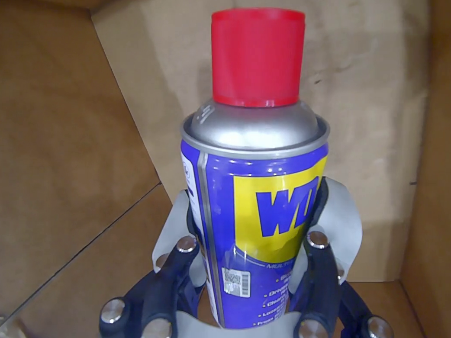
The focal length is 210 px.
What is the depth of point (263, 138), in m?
0.068
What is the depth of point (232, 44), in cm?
6.3
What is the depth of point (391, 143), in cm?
14.2
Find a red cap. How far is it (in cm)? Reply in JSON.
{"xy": [256, 45], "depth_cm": 6.1}
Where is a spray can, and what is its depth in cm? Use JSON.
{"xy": [254, 148], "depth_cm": 6.8}
